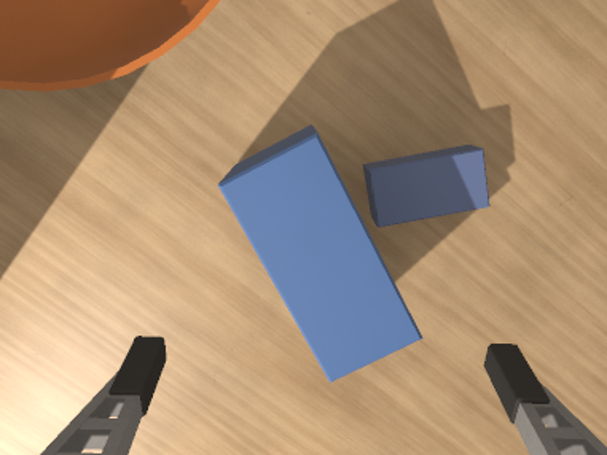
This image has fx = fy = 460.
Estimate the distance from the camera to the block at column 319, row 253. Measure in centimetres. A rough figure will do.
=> 18
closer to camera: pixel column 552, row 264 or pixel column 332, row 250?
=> pixel column 332, row 250
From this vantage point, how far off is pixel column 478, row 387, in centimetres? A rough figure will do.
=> 26
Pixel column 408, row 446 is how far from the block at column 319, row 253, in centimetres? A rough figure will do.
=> 15
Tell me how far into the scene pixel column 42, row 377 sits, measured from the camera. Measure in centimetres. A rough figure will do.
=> 25
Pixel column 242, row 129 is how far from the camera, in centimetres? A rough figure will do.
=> 22
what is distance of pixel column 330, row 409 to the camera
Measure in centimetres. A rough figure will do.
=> 26
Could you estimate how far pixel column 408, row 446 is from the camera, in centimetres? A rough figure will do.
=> 27
